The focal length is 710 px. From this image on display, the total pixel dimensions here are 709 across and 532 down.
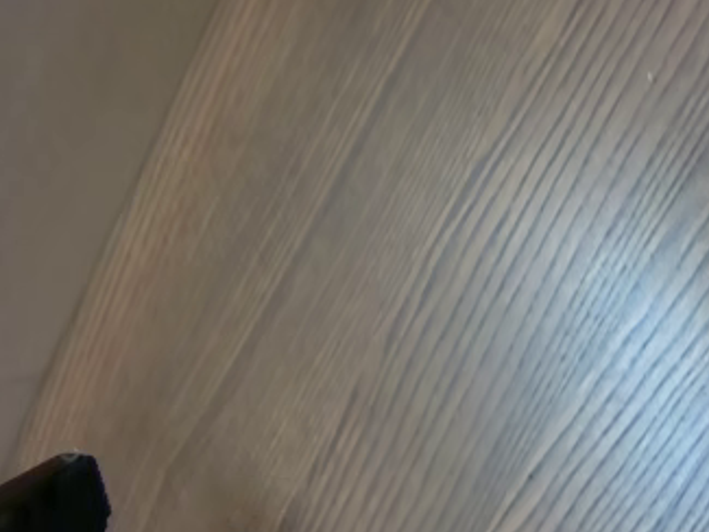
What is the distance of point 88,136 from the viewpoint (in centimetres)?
53.0

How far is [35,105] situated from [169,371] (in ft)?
0.687

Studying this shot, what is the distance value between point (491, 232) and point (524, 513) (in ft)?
0.535

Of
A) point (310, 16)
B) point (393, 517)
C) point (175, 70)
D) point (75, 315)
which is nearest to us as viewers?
point (393, 517)

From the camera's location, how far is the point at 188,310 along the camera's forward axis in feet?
1.785

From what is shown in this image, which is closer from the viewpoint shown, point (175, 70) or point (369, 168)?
point (369, 168)

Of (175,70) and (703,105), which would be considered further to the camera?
(175,70)

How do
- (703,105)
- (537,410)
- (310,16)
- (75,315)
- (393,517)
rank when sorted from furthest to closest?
(75,315)
(310,16)
(393,517)
(537,410)
(703,105)

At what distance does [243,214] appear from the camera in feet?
1.705

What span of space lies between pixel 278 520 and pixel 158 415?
0.129 metres

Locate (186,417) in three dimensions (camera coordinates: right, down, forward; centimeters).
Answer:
(-12.1, 11.1, 54.1)

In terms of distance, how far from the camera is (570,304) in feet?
1.282

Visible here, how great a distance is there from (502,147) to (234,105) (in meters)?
0.214

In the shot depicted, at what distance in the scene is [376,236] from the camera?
0.461 metres

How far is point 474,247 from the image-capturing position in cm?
42.3

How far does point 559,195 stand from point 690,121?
0.265 feet

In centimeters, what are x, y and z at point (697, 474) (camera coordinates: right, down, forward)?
(17.8, 10.8, 35.3)

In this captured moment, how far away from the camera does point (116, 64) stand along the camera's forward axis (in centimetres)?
51.4

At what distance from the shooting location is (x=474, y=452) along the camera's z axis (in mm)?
419

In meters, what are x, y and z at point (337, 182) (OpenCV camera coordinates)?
(-0.010, -0.057, 0.478)

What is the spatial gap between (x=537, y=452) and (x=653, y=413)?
0.070 metres

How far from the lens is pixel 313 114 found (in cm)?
49.1

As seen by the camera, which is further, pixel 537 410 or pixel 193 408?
pixel 193 408
